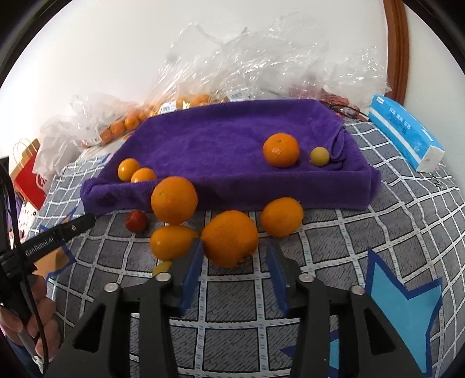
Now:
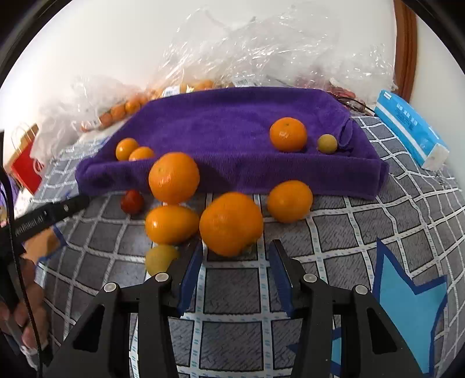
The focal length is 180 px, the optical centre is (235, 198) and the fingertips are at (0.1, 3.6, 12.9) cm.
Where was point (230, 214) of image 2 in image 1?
[228, 228]
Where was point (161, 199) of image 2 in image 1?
[163, 220]
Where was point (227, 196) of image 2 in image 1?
[225, 213]
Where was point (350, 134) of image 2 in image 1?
[341, 145]
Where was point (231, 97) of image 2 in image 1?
[227, 112]
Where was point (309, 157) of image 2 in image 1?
[300, 175]
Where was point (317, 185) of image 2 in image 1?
[309, 200]
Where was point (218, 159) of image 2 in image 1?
[215, 180]
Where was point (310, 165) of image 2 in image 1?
[301, 181]
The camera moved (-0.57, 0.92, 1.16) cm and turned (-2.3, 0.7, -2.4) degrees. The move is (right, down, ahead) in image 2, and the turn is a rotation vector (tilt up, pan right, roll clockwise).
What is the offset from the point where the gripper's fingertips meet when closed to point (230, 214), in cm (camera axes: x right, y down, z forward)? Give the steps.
Same point in image 1: (228, 228)
Lens distortion: small
Without the rotation = (228, 228) rotated by (2.3, -0.7, 2.4) degrees = (225, 220)
Parallax in y = 220 − 214 = 6 px, too small to triangulate
Depth by eye ≈ 10.6 cm
Right of the camera = (x − centre x) × depth ÷ focal length = (230 − 235) × 10.6 ÷ 180 = -0.3 cm
Down from the camera = (y − centre y) × depth ÷ focal length = (214 − 198) × 10.6 ÷ 180 = 0.9 cm
From the fingertips = (right, down, depth) − fingertips = (-0.3, 0.9, 10.6) − (0.1, 3.6, 12.9) = (-0.4, -2.7, -2.3) cm
Is that point where the fingertips would close? no
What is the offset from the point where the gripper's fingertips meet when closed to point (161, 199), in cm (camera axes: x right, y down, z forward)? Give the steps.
Same point in image 1: (163, 220)
Lens distortion: too large to triangulate
Depth by eye ≈ 12.5 cm
Right of the camera ≈ -5.5 cm
Down from the camera ≈ 0.1 cm
From the fingertips = (right, down, depth) − fingertips = (-5.5, 0.1, 12.5) − (0.1, 3.6, 12.9) = (-5.6, -3.5, -0.4) cm
Is that point where the fingertips would close? no
